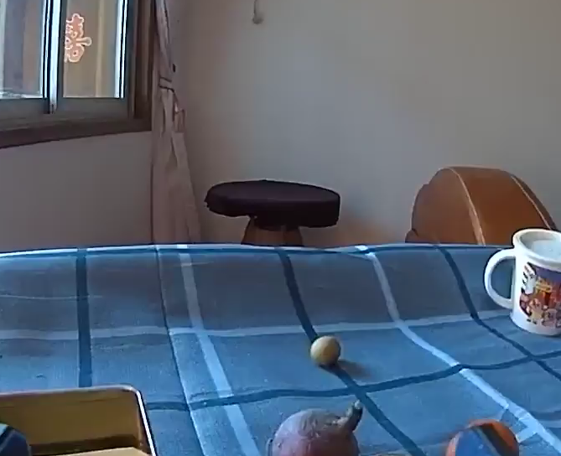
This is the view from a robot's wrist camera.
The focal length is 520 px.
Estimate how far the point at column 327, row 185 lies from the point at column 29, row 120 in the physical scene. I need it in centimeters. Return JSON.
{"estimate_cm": 154}
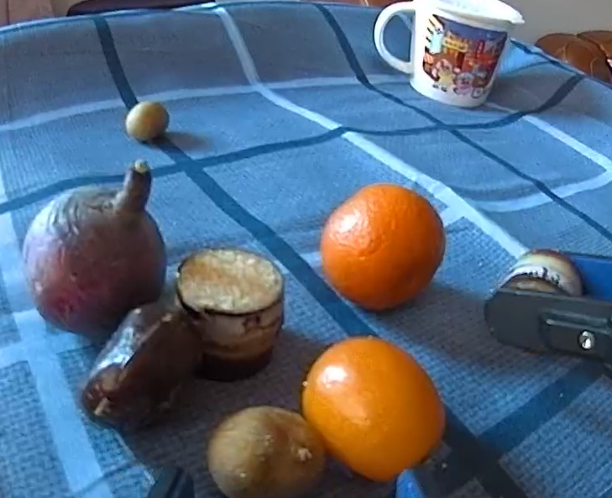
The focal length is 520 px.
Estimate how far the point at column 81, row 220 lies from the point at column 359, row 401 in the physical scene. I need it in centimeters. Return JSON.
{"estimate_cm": 10}
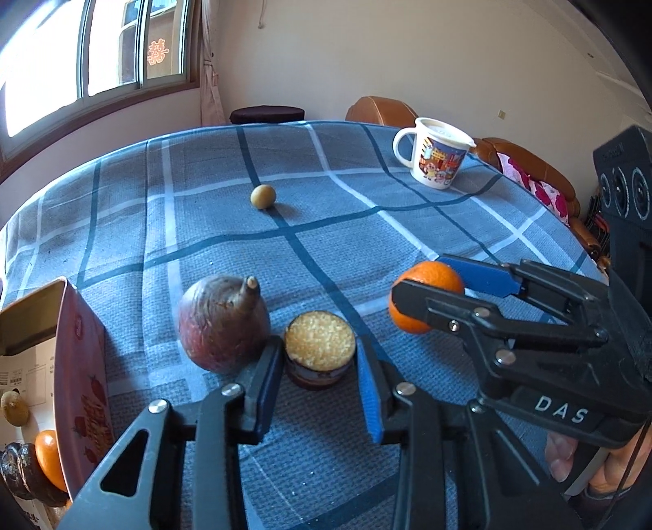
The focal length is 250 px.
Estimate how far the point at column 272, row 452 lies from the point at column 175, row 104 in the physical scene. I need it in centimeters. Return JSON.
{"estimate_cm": 211}
